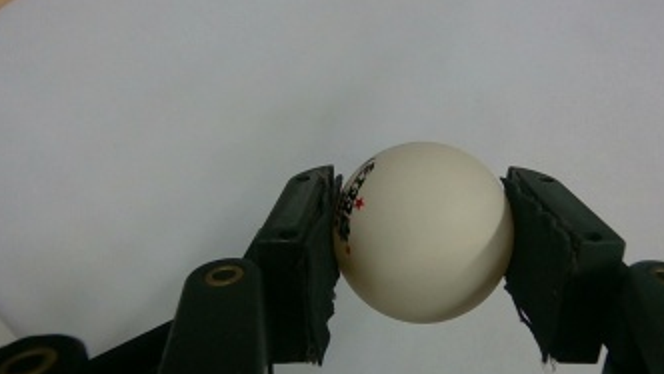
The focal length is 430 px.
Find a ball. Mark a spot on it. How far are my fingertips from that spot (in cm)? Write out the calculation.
Where the fingertips would meet: at (419, 213), depth ≈ 11.2 cm
Ball: at (423, 221), depth ≈ 7.8 cm
Forward = object depth - fingertip depth = 7.8 - 11.2 = -3.4 cm
Right of the fingertips ≈ -0.3 cm
Down from the fingertips ≈ -0.1 cm
Total distance = √(forward² + right² + down²) = √((-3.4)² + (-0.3)² + (-0.1)²) = 3.4 cm
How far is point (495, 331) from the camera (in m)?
0.205
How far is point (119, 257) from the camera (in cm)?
20.3
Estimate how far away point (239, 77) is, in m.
0.240
